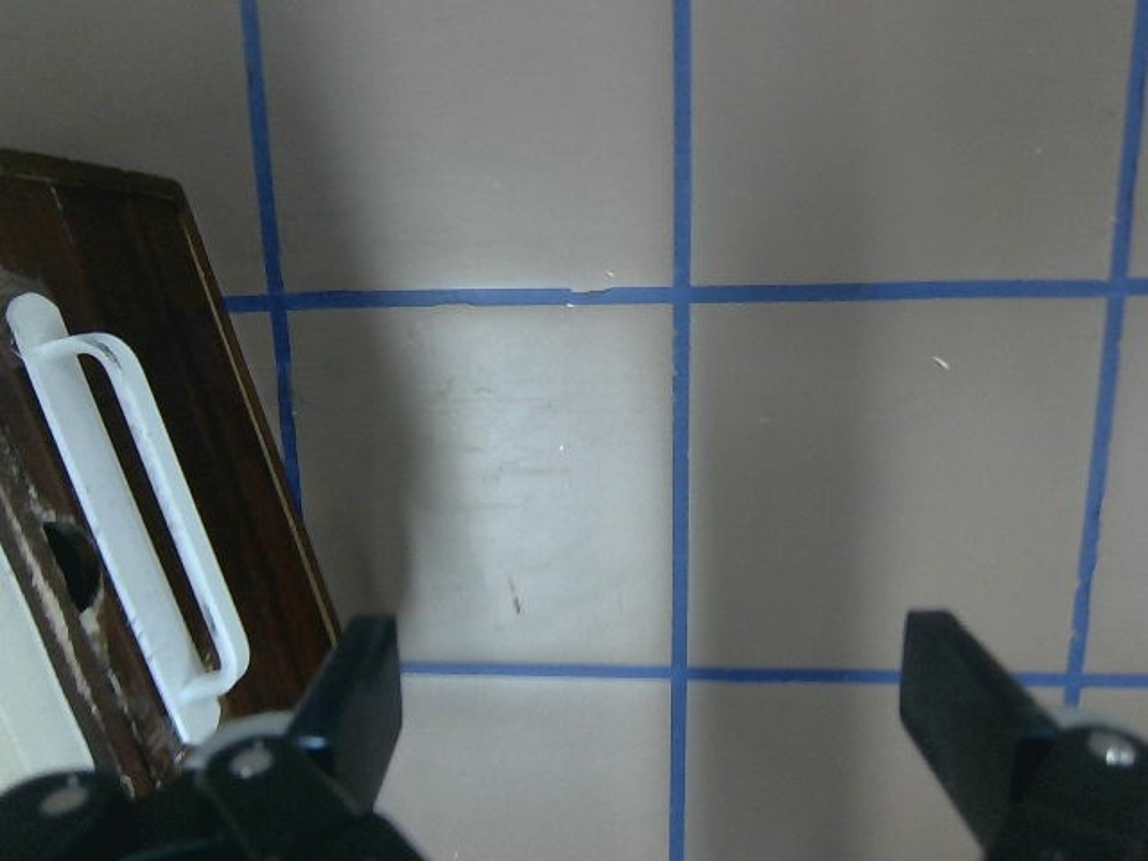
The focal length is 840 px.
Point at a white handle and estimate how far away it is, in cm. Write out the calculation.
Location: (49, 350)
Edge pixels: (69, 335), (218, 697)
Span in the image = √((218 − 69)² + (697 − 335)²) = 391 px
Real span ≈ 16.4 cm
Depth = focal length × real span ÷ span in the image = 840 × 16.4 ÷ 391 = 35.2 cm
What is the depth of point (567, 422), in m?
0.50
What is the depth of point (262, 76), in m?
0.47
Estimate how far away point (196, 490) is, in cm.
42.1
